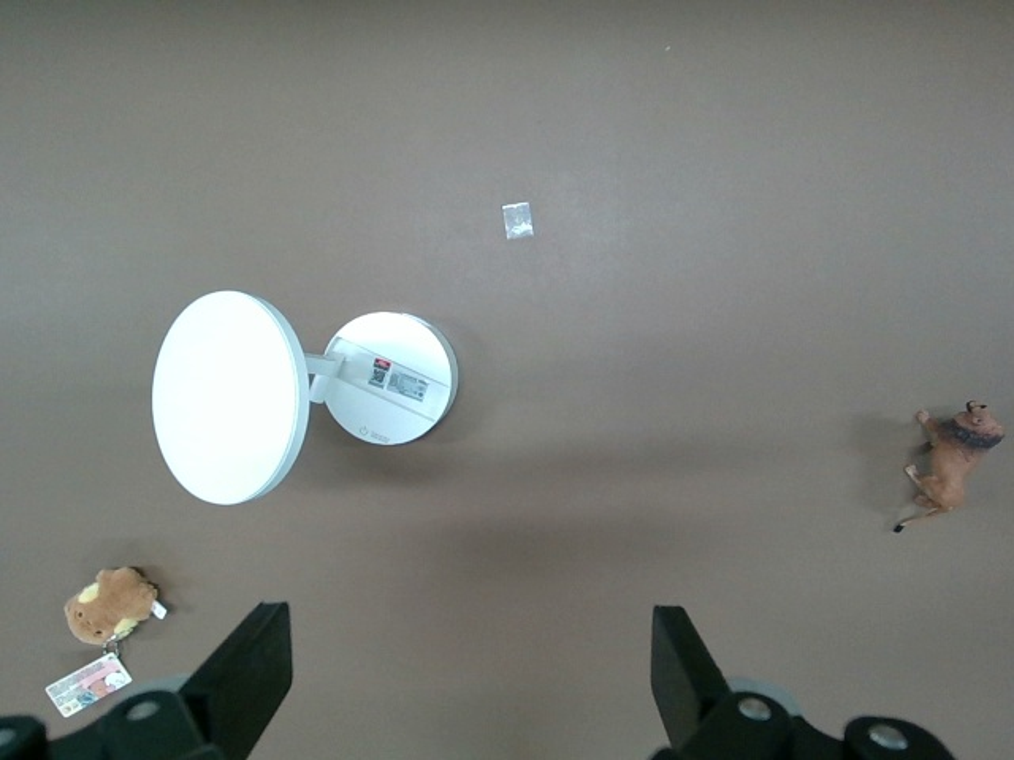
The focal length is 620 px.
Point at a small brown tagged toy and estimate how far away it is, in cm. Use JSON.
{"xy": [106, 610], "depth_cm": 57.8}
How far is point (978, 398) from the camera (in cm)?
53.4
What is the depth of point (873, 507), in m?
0.55
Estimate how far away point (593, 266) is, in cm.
54.4
